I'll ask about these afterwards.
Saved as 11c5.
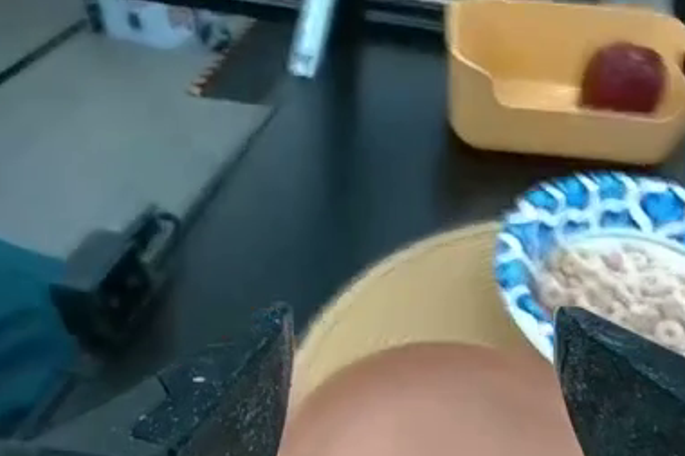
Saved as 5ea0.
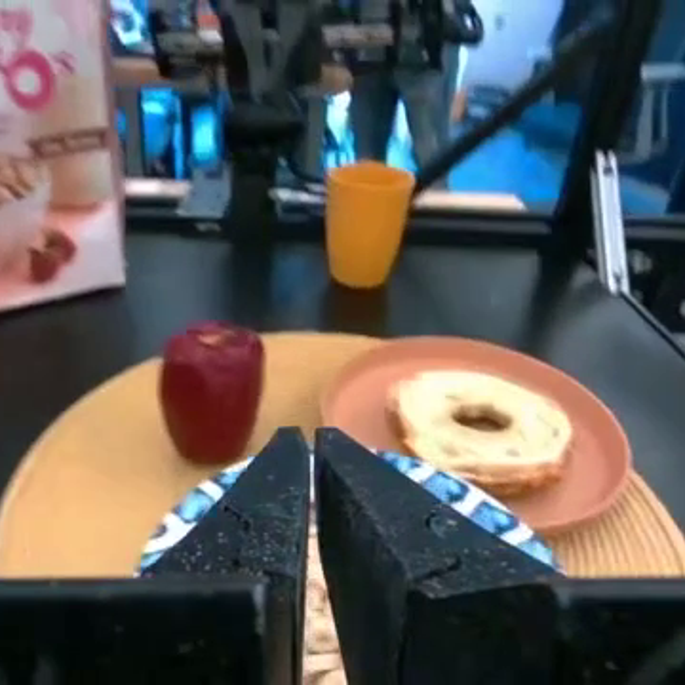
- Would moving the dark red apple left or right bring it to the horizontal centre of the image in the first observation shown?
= left
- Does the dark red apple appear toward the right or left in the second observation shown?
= left
